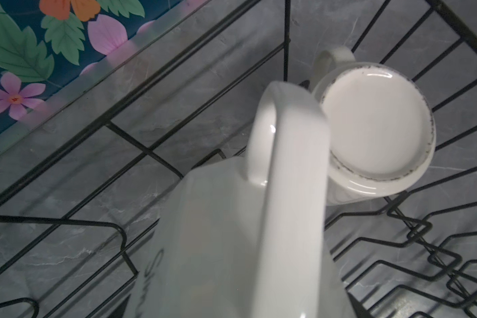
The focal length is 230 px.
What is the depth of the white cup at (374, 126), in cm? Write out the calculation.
Physical span ≈ 7.1 cm
Endpoints: (365, 62), (385, 195)
Span in the image = √((385 − 365)² + (195 − 62)²) = 134 px
Distance = focal length × physical span / span in the image = 230 × 7.1 / 134 = 12.2 cm
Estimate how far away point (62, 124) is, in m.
0.252
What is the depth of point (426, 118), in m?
0.125
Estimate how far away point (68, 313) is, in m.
0.223
